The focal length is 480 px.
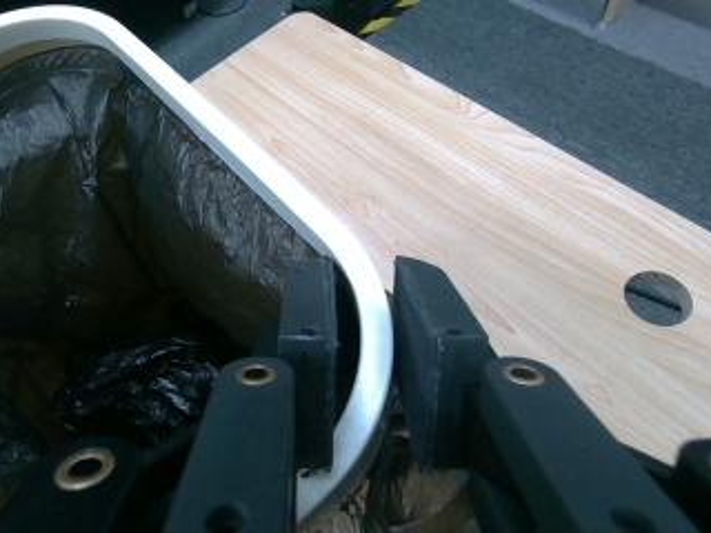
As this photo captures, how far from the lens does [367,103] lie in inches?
21.77

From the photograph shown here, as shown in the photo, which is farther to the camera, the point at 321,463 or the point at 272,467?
the point at 321,463

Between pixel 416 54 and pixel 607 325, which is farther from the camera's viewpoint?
pixel 416 54

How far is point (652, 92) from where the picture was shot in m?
1.320

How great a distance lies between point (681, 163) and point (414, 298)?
137.3 cm

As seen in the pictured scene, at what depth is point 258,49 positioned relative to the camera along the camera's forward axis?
0.619 metres

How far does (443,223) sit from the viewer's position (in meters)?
0.464

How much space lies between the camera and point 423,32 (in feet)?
5.034

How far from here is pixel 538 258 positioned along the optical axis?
1.435ft

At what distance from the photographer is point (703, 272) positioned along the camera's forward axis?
0.419 metres

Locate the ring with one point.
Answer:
(374,334)

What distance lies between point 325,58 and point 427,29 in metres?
1.089

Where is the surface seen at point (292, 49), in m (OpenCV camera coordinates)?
(-0.082, -0.278, 0.613)

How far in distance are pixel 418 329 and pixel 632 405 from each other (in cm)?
35.9

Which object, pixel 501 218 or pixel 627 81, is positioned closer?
pixel 501 218

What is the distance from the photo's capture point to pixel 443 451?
0.078m

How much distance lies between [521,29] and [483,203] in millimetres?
1266

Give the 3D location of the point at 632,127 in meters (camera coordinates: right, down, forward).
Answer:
(0.698, -0.352, 1.267)
